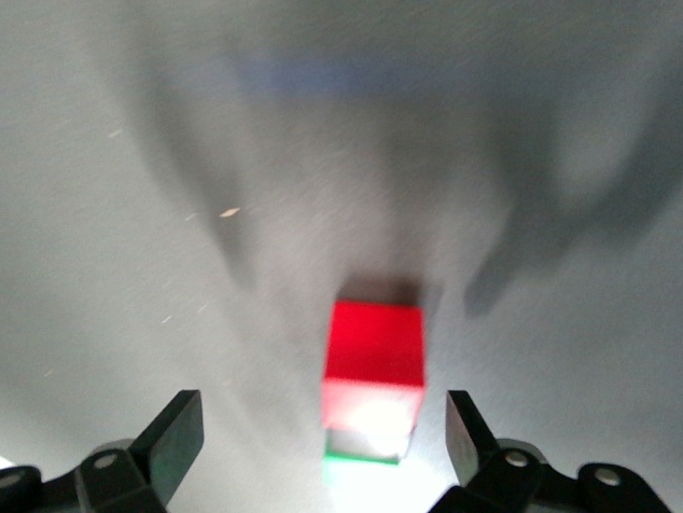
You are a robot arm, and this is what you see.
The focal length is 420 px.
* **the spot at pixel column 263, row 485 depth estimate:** 0.319m
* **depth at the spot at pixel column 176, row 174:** 0.133m
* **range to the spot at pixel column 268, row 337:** 0.188m
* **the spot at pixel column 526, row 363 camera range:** 0.180m
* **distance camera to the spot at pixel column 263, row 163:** 0.127m
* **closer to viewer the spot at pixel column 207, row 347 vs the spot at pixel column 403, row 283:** the spot at pixel column 403, row 283
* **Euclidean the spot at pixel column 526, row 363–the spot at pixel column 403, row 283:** 0.073m
